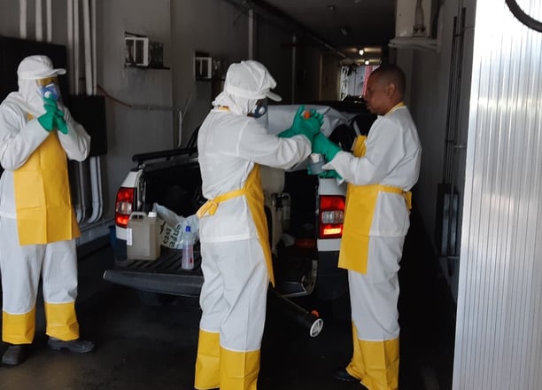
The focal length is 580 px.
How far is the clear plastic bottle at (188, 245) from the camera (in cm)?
363.5
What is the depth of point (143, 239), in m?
3.770
